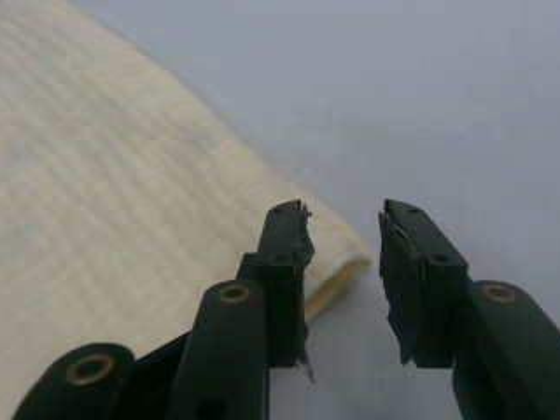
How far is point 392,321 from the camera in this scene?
0.294ft

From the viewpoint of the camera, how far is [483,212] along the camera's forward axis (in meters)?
0.143

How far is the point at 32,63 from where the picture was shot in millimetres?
235

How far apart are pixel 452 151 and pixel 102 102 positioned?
0.581 feet

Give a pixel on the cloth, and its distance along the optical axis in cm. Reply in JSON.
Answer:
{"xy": [72, 202], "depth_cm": 17.9}

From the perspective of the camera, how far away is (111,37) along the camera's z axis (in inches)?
9.31

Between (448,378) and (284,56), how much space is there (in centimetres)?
17.1

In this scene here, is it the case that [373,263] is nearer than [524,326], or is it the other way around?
[524,326]

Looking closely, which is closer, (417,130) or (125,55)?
(417,130)

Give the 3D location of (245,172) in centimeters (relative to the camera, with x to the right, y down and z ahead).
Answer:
(-1.4, -1.6, 16.7)

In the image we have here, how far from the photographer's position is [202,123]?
187 mm

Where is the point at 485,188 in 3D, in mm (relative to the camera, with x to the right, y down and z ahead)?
(84, -9, 148)

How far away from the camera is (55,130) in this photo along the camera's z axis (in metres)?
0.203

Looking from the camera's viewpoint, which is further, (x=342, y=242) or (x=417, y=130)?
(x=417, y=130)

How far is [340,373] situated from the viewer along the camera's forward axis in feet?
0.417

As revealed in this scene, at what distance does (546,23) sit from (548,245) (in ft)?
0.429

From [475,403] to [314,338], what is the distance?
7.9 centimetres

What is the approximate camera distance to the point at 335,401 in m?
0.124
